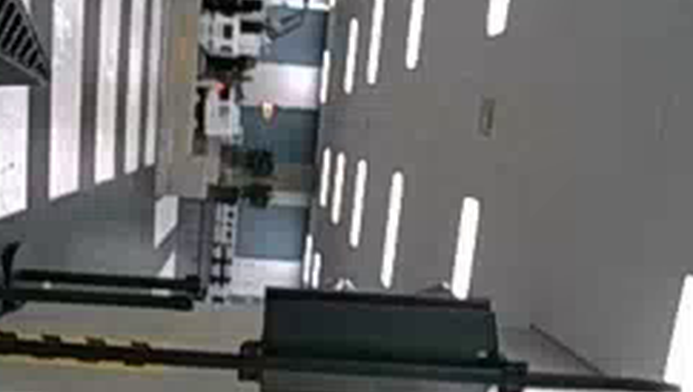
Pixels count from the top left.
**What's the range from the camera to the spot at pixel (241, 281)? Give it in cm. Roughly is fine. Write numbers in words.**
One thousand three hundred thirty-three centimetres.

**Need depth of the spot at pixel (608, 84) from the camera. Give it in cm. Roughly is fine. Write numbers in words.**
Three hundred nine centimetres.

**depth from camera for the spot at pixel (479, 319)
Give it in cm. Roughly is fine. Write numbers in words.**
One hundred ninety-three centimetres.

